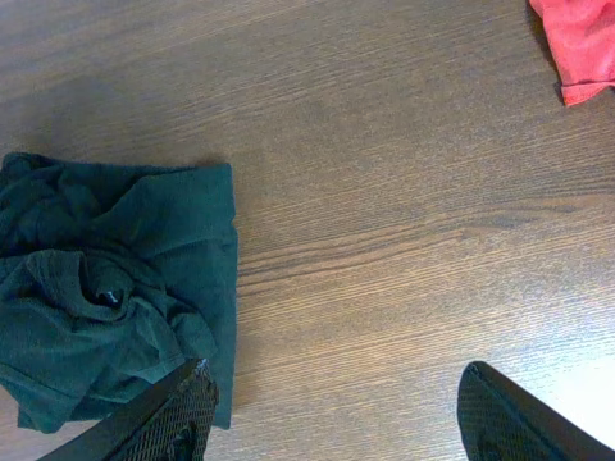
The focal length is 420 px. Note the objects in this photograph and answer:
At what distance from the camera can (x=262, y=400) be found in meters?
0.370

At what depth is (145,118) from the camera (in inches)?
17.40

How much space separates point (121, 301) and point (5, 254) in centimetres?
12.7

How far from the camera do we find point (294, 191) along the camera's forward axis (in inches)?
15.70

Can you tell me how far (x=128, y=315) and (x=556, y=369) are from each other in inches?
13.76

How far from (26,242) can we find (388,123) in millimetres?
344

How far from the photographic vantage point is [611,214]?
34.2 cm

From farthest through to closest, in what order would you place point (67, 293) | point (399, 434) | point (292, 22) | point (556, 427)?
point (292, 22) > point (399, 434) > point (67, 293) > point (556, 427)

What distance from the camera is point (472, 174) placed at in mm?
370

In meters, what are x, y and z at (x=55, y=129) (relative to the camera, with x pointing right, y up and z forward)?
(-0.269, 0.108, 0.460)

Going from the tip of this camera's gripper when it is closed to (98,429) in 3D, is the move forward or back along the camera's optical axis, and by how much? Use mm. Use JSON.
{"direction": "back", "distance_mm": 31}

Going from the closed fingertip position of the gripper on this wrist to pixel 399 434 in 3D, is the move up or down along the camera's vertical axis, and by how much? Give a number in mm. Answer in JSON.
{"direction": "down", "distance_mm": 138}

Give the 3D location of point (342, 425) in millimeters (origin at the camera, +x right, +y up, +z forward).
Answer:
(31, -167, 354)

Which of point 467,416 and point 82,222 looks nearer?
point 467,416

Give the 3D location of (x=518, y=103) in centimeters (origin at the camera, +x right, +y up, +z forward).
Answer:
(19.7, 11.9, 37.4)

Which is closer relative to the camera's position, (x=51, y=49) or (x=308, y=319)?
(x=308, y=319)

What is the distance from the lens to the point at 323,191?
1.290 feet

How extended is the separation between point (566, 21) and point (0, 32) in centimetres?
60.5

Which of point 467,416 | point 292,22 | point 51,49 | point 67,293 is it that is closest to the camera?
point 467,416

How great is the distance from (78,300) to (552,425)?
0.329m

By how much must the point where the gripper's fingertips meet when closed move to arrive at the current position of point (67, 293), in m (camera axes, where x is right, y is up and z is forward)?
(-0.182, -0.012, 0.221)

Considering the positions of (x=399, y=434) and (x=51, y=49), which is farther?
(x=51, y=49)

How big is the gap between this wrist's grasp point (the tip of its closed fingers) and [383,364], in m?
0.281

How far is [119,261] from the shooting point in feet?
1.170

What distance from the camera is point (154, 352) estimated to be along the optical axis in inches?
13.63

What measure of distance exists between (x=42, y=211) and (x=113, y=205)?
0.056 meters

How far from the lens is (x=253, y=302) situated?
38.7 cm
